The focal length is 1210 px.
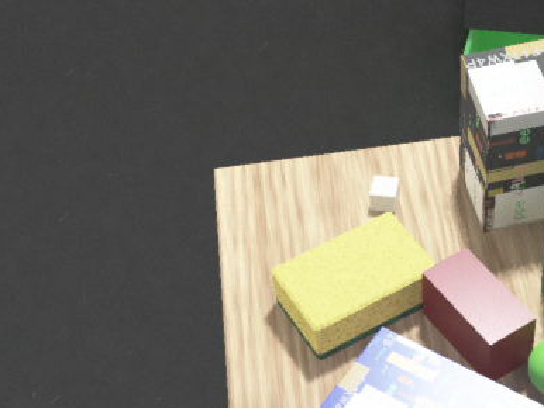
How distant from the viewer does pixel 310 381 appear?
0.81m

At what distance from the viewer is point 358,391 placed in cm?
71.3

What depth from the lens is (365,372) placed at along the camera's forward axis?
0.72 meters

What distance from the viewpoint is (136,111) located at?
2.36 metres

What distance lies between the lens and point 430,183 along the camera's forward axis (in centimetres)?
91.4

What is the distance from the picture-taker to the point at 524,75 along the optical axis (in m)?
0.82

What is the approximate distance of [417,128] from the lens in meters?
2.25

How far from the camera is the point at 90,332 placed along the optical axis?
2.01 m

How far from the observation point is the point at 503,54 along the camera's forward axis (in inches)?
32.82
